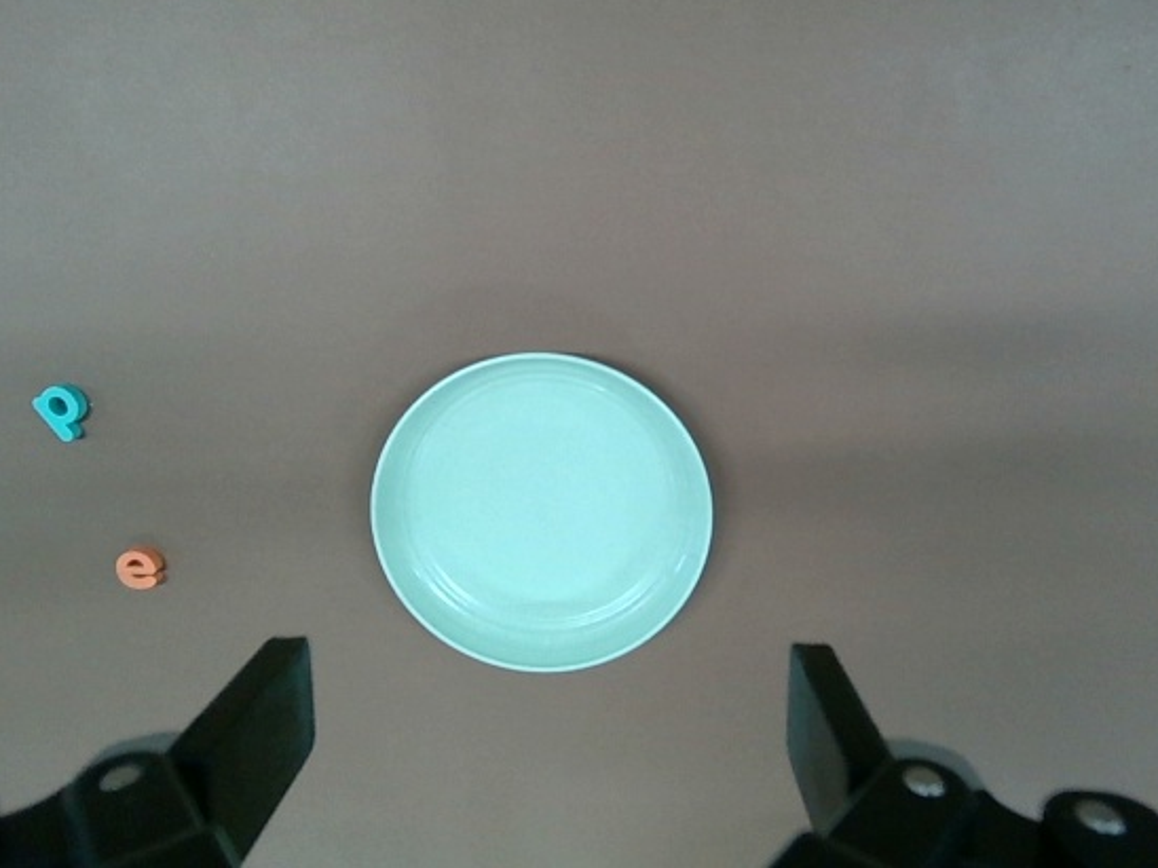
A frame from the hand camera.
Planning a pinch grasp on the pale mint-green plate at [544, 488]: how wide is it in cm? Reply in plain English.
Answer: The pale mint-green plate at [544, 488] has a width of 19.8 cm.
Work out how far the pale mint-green plate at [544, 488] is from the camera's viewpoint. Report lengths in cm. Reply in plain English.
Answer: In this image, the depth of the pale mint-green plate at [544, 488] is roughly 49.1 cm.
